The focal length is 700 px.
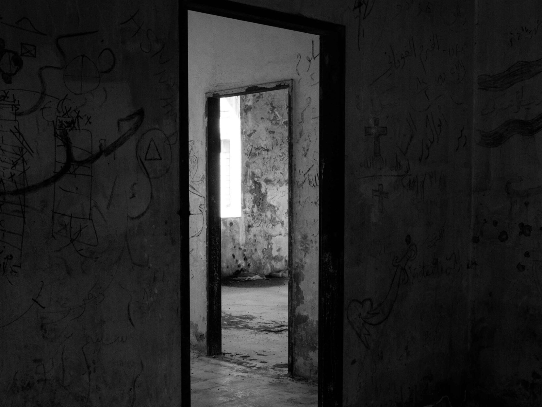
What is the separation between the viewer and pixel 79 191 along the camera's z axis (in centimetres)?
273

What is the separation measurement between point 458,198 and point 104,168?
2.54 m

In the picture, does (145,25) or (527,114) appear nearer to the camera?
(145,25)

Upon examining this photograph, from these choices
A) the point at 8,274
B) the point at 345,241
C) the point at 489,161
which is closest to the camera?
the point at 8,274

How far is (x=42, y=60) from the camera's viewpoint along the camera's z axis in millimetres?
2629

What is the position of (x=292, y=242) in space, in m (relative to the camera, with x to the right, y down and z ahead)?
(0.18, 0.31, 5.61)

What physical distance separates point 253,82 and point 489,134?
208 centimetres

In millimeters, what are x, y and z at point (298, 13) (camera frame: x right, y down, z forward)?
(137, -947, 3555)

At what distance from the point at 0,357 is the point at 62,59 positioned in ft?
3.74

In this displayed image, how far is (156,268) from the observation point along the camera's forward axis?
2.98m

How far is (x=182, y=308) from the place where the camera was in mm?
3078

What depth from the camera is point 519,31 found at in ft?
14.5

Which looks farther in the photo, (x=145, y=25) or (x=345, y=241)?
(x=345, y=241)

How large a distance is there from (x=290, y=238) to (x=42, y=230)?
3.25 meters

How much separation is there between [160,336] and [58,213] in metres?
0.71

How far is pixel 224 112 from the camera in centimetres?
1091

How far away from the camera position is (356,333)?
3.91 m

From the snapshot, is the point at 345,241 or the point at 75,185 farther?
the point at 345,241

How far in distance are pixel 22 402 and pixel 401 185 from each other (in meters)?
2.45

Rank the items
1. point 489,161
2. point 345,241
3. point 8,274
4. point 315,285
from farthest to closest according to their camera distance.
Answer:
point 315,285 > point 489,161 > point 345,241 > point 8,274

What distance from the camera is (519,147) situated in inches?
174

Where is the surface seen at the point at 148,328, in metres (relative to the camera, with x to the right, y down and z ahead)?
(-0.52, 0.54, 2.96)

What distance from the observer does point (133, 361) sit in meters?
2.91
